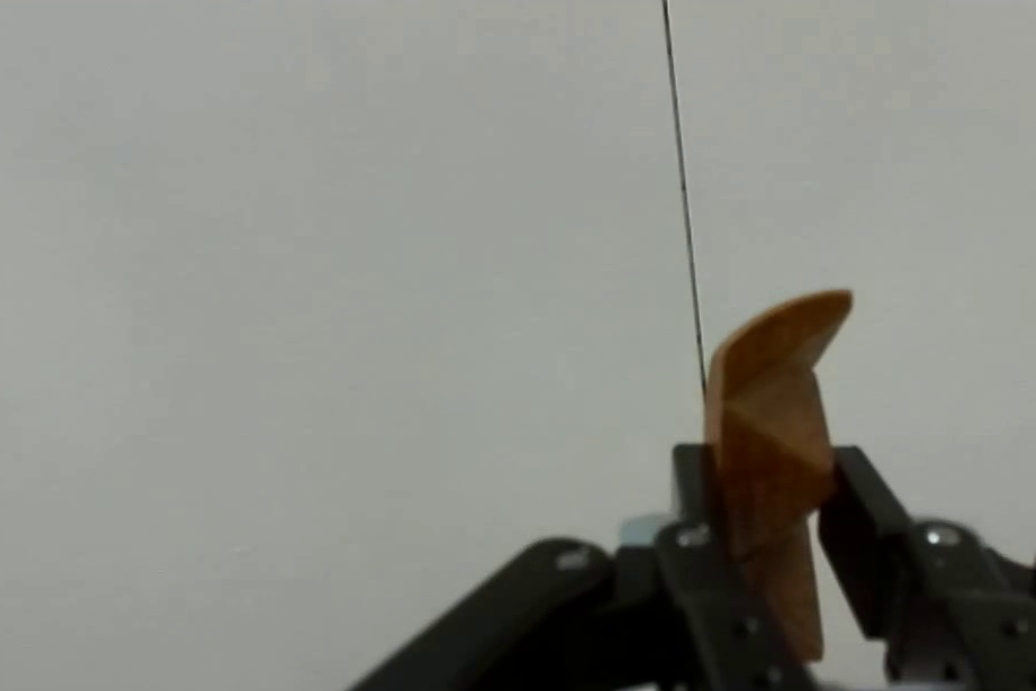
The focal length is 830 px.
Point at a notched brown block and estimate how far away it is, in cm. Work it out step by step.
Position in the image: (769, 440)
Opposite edges: (715, 465), (832, 475)
Apparent size = sqrt((832 - 715)^2 + (475 - 465)^2) = 117 px
Physical size: about 2.2 cm
Depth = focal length * physical size / apparent size = 830 * 2.2 / 117 = 15.6 cm
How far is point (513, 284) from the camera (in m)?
0.311
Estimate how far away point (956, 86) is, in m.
0.287
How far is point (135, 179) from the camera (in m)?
0.311
